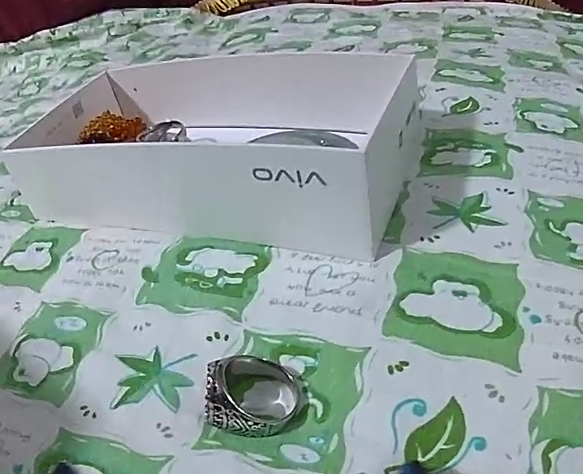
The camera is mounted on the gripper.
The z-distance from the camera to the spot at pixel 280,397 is 14 centimeters.
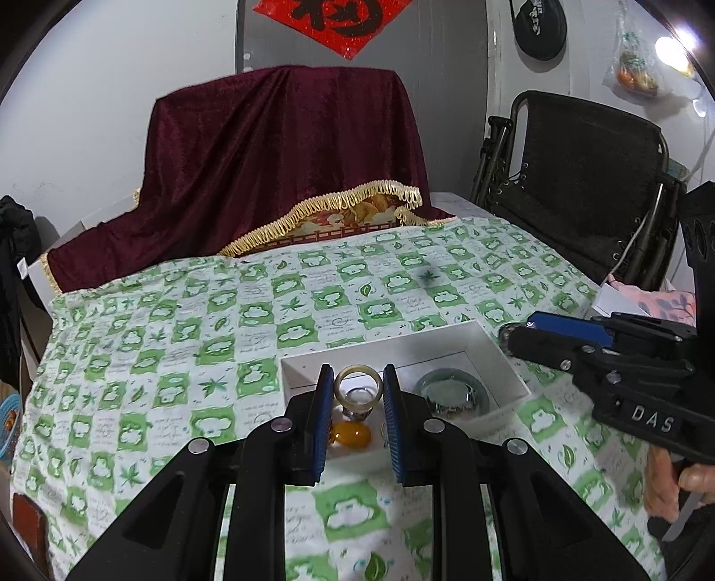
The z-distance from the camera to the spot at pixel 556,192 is 56 centimeters.
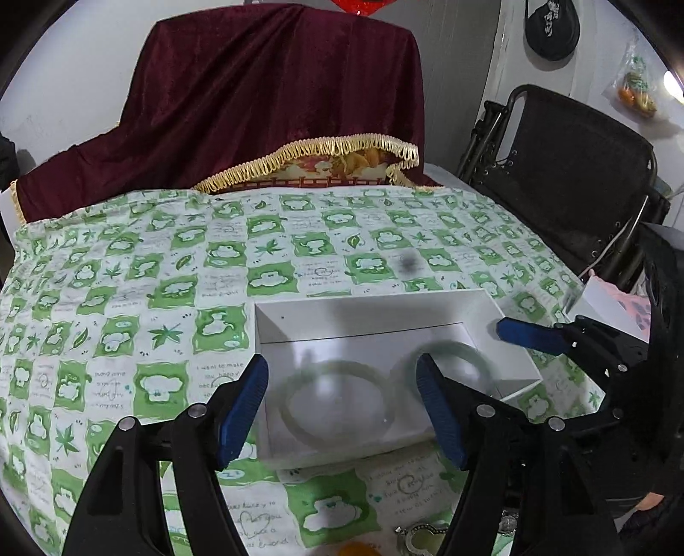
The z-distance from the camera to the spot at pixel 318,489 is 12 centimeters.
